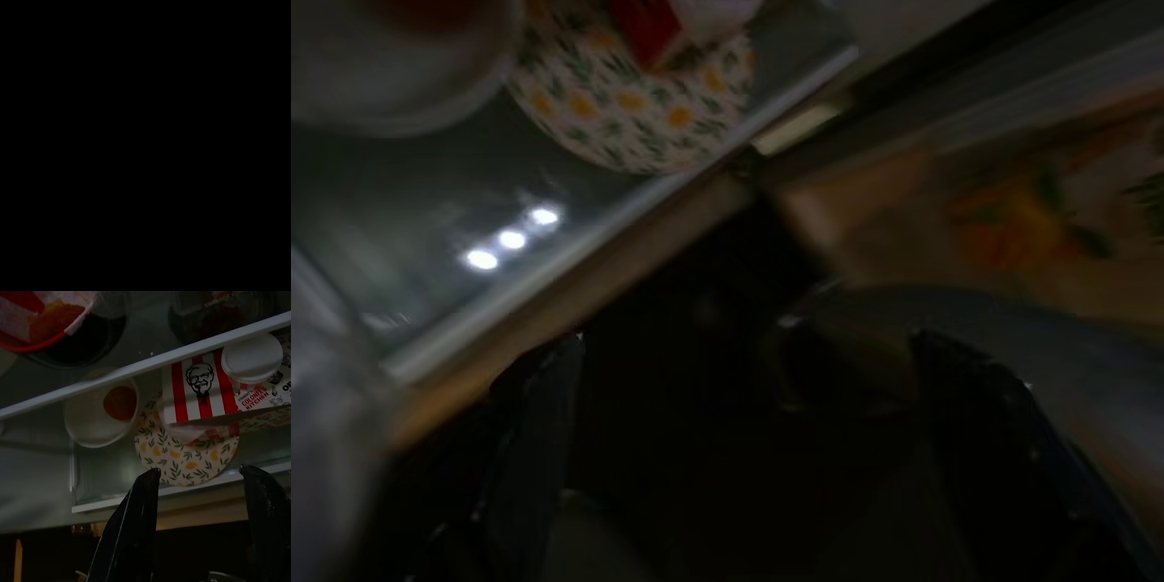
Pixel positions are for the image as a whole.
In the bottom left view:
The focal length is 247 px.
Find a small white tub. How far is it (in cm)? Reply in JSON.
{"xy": [252, 357], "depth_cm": 29.1}
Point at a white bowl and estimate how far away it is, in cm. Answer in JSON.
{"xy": [100, 415], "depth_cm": 46.5}
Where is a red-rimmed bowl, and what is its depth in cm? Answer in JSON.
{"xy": [42, 324], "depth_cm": 22.2}
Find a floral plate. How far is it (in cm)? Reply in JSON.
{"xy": [185, 455], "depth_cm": 41.1}
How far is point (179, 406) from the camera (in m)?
0.321
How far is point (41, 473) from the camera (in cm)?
41.7
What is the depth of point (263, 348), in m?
0.289
